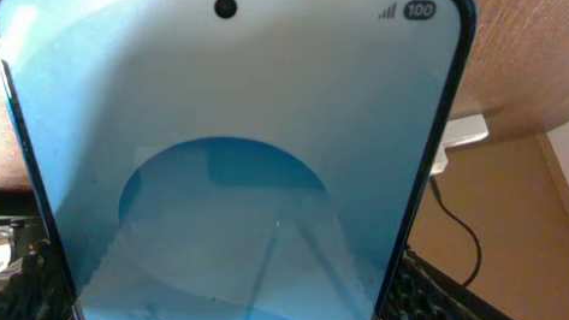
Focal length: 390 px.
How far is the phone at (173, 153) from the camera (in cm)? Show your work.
Actual span: about 7.6 cm
Edge pixels: (23, 152), (432, 157)
Span in pixels = sqrt((432 - 23)^2 + (157 - 152)^2) = 409 px
Depth = focal length * actual span / span in pixels = 390 * 7.6 / 409 = 7.2 cm
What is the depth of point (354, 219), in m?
0.08
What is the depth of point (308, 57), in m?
0.06
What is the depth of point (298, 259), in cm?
8.4
